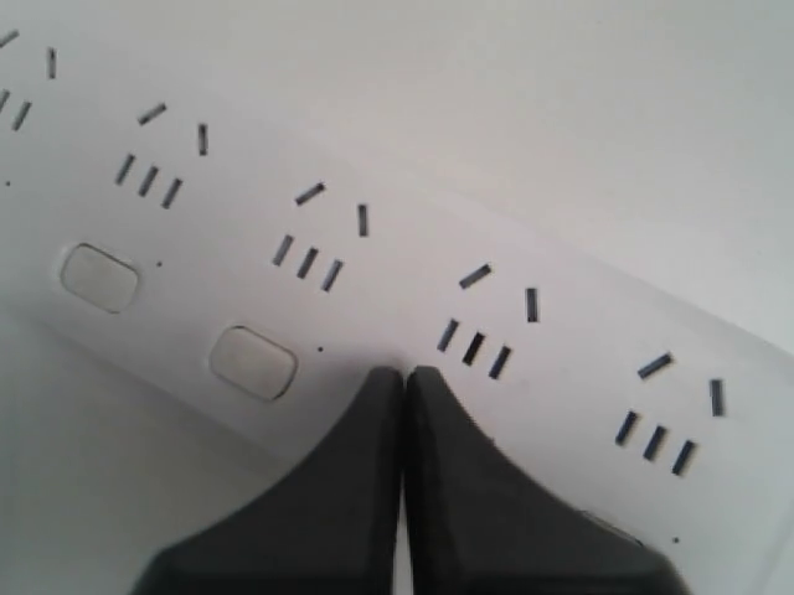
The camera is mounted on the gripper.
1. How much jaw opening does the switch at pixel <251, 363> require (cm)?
about 1.2 cm
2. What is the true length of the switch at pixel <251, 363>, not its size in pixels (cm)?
about 1.9 cm
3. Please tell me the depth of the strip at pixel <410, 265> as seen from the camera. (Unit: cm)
about 13.6 cm
